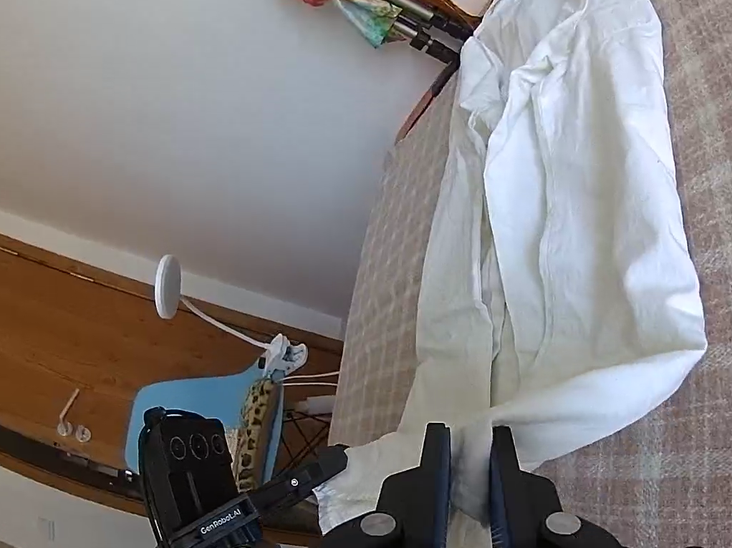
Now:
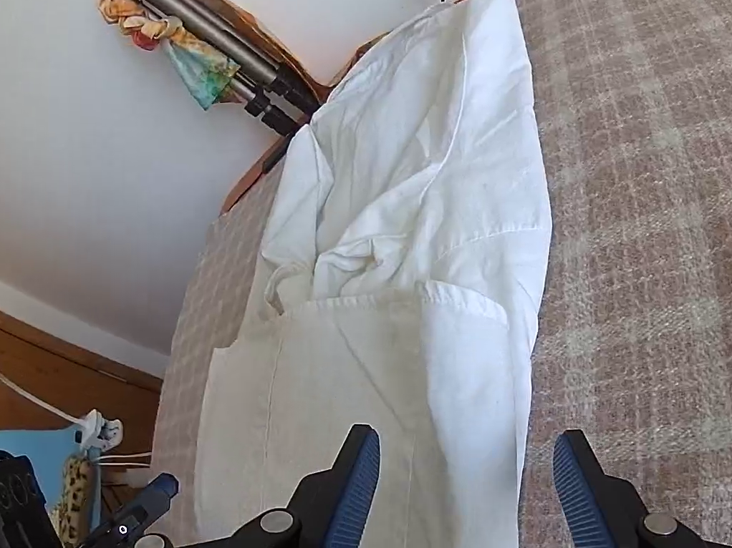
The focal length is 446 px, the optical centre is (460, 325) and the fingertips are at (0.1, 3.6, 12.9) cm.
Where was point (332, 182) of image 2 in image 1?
[503, 64]
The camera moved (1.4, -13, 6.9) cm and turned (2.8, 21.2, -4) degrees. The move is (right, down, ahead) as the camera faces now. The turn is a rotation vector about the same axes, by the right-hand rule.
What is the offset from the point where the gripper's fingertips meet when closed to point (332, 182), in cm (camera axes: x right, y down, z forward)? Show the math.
Match in image 1: (503, 64)
Lens distortion: too large to triangulate
Depth ≈ 30.0 cm
Right of the camera ≈ -9.2 cm
Down from the camera ≈ -10.4 cm
From the fingertips = (right, down, depth) - fingertips = (-9.2, -10.4, 30.0) - (0.1, 3.6, 12.9) = (-9.3, -14.0, 17.1) cm
Would the fingertips close on that exact spot? no
